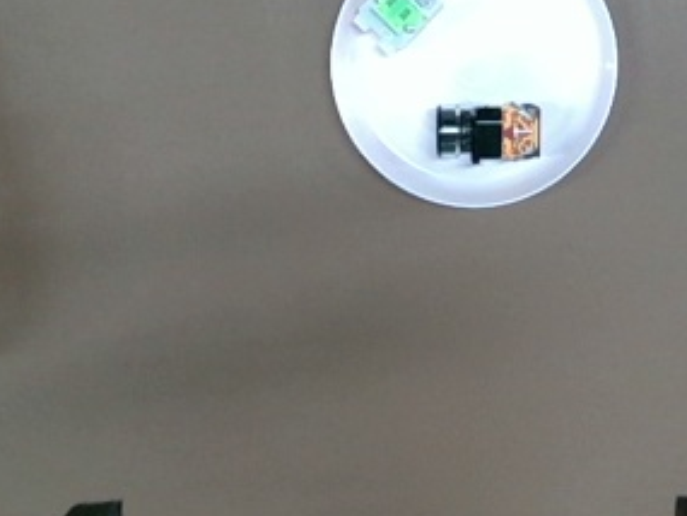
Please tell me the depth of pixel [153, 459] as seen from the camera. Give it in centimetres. about 70.2 centimetres
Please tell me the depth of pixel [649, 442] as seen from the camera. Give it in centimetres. about 64.5 centimetres
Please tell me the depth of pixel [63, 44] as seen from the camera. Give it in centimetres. about 64.0 centimetres
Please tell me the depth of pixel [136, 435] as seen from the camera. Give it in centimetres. about 69.9 centimetres
